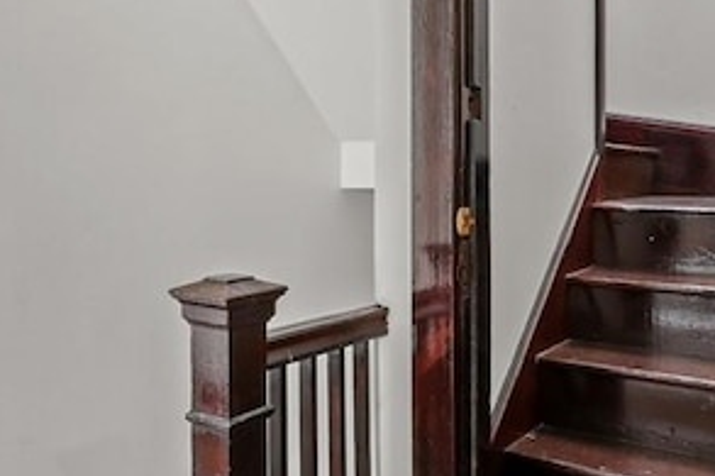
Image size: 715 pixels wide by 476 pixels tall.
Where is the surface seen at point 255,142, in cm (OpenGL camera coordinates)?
(-34, 32, -260)

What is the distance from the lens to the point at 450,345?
158 centimetres

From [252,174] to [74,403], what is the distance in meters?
0.87

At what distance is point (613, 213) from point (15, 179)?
167 centimetres

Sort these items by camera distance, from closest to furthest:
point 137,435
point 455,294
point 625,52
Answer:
1. point 455,294
2. point 137,435
3. point 625,52

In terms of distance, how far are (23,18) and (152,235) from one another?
73cm

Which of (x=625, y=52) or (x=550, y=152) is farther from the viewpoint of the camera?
(x=625, y=52)

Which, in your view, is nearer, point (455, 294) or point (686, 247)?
point (455, 294)

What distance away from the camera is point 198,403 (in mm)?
1357

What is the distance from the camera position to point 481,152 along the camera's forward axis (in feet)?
5.15

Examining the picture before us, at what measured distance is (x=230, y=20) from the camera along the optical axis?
2473 mm

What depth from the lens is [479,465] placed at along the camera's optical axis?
1.64 meters

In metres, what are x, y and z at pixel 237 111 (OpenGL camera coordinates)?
(-0.39, 0.42, -2.55)

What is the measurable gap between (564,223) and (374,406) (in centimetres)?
82

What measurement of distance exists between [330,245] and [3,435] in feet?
3.93

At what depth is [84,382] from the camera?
2.26 m

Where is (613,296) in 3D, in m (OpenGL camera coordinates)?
(0.69, -0.15, -2.19)

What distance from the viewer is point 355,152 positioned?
9.09ft

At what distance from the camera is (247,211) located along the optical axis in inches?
103

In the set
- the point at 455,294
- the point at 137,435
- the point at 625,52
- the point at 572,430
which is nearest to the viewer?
the point at 455,294

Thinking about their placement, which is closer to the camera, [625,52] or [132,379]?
[132,379]

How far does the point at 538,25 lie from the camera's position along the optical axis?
7.11 ft

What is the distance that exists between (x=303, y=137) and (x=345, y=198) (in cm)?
29
